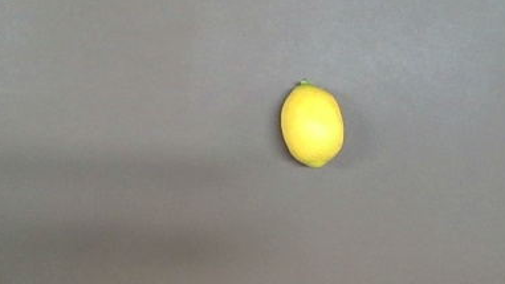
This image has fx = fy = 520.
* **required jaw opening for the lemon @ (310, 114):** 7.6 centimeters.
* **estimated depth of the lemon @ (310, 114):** 52.5 centimeters.
